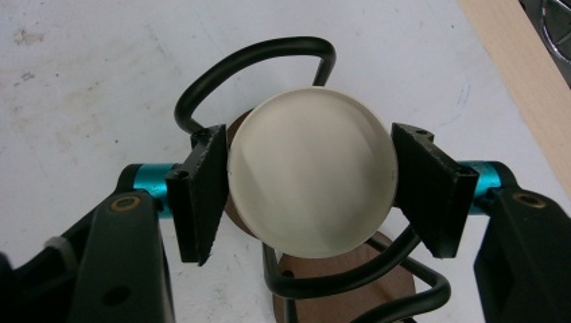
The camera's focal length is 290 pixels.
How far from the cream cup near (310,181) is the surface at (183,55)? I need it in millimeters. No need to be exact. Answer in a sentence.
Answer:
The direct distance between the surface at (183,55) and the cream cup near (310,181) works out to 181 mm.
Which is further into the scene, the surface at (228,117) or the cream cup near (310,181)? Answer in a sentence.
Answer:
Of the surface at (228,117) and the cream cup near (310,181), the camera is farther from the surface at (228,117).
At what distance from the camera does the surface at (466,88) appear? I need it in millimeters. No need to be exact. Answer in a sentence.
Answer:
From the lens, the surface at (466,88) is about 234 mm away.
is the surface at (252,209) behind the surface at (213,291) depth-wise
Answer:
No.
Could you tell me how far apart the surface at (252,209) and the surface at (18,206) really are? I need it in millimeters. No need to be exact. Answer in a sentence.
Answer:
The distance separating the surface at (252,209) and the surface at (18,206) is roughly 220 mm.
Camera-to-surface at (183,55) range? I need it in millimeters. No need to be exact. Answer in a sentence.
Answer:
The scene depth at the surface at (183,55) is 228 mm.
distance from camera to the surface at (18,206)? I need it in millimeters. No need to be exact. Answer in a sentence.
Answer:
Relative to the camera, the surface at (18,206) sits at a depth of 213 mm.
